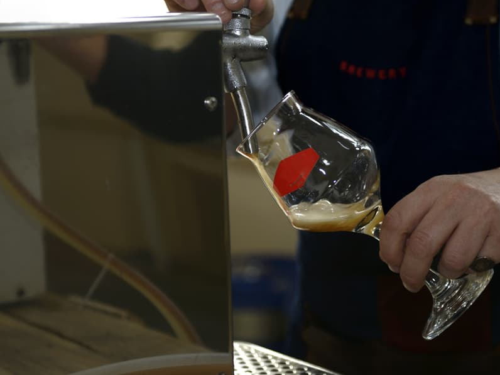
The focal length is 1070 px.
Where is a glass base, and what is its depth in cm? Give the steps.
Pixel: (454, 301)
Edge pixels: (423, 336), (489, 269)
Apparent span = √((489 - 423)² + (336 - 269)²) = 94 px
Real span ≈ 6.2 cm
Distance = focal length · real span / apparent span = 1070 · 6.2 / 94 = 70.6 cm
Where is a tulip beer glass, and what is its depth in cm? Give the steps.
Pixel: (338, 190)
Edge pixels: (263, 120), (463, 310)
Apparent span = √((463 - 263)² + (310 - 120)²) = 276 px
Real span ≈ 17.0 cm
Distance = focal length · real span / apparent span = 1070 · 17.0 / 276 = 65.9 cm
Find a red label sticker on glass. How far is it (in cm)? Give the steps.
Pixel: (294, 171)
Edge pixels: (276, 191), (313, 149)
Apparent span = √((313 - 276)² + (191 - 149)²) = 56 px
Real span ≈ 3.4 cm
Distance = focal length · real span / apparent span = 1070 · 3.4 / 56 = 65.0 cm
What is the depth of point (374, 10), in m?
0.921
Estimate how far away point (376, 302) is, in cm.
93.1
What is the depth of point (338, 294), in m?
0.955
